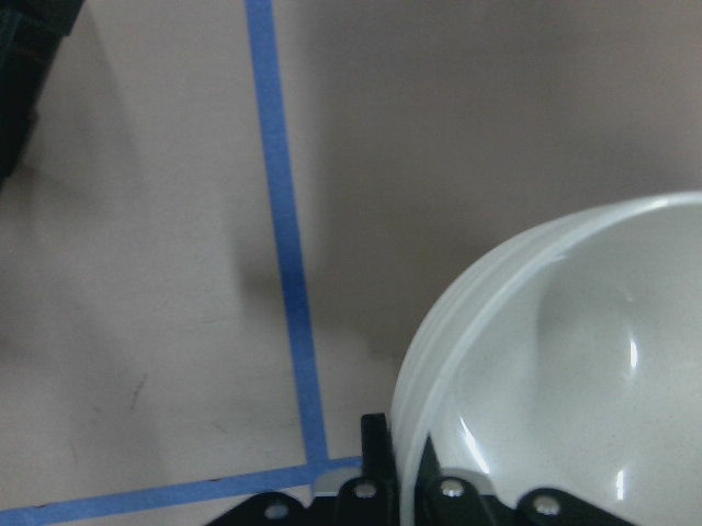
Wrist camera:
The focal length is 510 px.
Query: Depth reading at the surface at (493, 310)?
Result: roughly 148 mm
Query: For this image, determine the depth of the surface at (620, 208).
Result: roughly 158 mm
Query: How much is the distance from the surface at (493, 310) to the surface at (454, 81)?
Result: roughly 104 mm
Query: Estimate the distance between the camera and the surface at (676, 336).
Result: roughly 189 mm
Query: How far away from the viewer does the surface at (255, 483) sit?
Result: roughly 241 mm
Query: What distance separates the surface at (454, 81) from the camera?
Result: roughly 206 mm
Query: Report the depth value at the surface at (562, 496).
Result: roughly 107 mm
